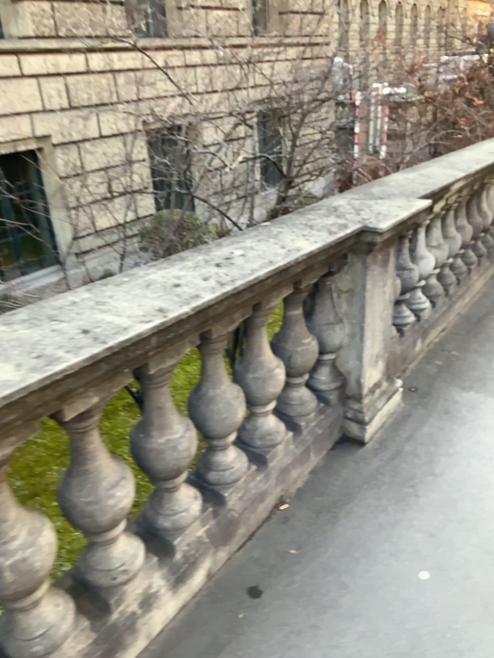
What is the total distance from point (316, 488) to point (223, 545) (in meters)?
0.52

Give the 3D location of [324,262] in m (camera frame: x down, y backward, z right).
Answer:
(-0.21, -1.93, 0.28)

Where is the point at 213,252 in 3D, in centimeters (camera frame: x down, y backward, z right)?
(-22, -170, -10)

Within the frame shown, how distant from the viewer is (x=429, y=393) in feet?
9.48

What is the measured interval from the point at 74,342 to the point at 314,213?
4.33 ft

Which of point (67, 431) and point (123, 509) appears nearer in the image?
point (67, 431)

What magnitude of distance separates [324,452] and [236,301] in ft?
3.58

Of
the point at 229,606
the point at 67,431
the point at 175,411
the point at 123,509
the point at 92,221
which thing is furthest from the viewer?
the point at 92,221

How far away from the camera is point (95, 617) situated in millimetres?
1497

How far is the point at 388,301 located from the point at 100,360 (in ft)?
6.47

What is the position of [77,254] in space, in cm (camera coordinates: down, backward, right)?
(-30, -243, -75)

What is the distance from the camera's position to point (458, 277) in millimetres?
3678

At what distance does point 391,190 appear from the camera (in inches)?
99.6

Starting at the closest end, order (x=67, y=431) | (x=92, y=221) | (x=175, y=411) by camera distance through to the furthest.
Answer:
(x=67, y=431), (x=175, y=411), (x=92, y=221)

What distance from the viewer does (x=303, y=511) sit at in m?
2.11

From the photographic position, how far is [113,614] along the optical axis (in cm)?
150

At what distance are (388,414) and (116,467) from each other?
1626 millimetres

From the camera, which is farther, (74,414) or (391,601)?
(391,601)

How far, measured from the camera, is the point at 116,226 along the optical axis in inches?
103

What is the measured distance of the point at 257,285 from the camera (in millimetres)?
1598

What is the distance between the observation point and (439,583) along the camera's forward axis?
1.81m

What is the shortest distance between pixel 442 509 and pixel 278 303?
1026 millimetres

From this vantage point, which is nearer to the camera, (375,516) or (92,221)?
(375,516)
